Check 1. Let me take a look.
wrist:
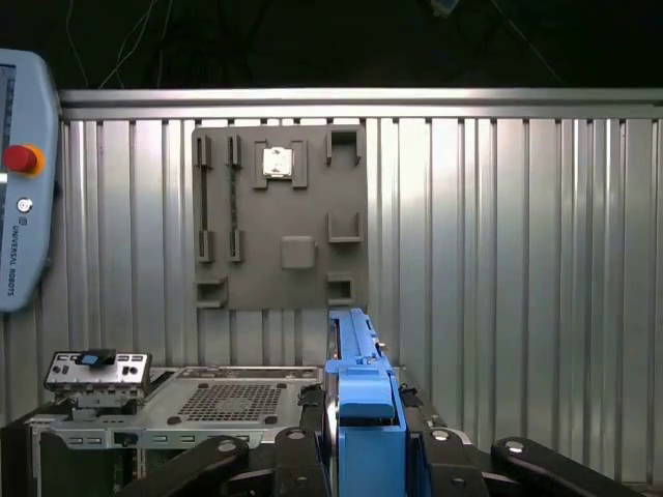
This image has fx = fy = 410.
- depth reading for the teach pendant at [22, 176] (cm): 45.2
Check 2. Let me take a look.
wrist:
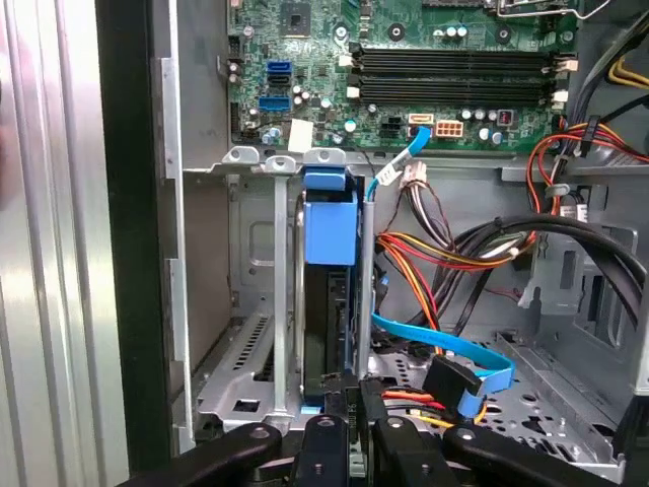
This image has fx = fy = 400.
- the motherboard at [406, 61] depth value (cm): 28.3
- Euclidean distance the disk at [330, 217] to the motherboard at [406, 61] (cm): 17.5
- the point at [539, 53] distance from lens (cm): 27.9
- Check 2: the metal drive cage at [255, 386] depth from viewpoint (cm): 21.7
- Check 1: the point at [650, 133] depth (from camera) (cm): 49.7
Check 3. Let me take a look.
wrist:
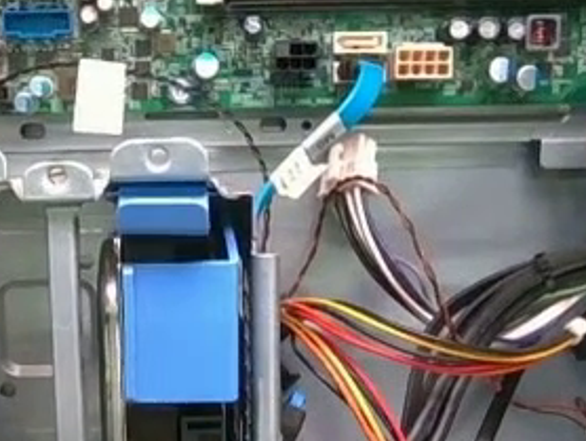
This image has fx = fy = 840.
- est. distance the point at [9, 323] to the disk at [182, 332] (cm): 17.3
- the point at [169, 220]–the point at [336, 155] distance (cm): 15.9
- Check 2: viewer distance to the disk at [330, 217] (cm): 16.8
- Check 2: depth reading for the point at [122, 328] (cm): 16.2
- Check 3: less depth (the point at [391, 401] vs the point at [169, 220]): point at [169, 220]
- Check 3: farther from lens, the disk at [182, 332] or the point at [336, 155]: point at [336, 155]
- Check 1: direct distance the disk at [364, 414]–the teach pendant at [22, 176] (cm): 50.2
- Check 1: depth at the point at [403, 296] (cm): 49.7
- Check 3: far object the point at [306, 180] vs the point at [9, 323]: point at [9, 323]
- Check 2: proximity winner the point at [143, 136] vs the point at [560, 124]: point at [143, 136]
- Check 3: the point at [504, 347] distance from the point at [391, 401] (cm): 6.1
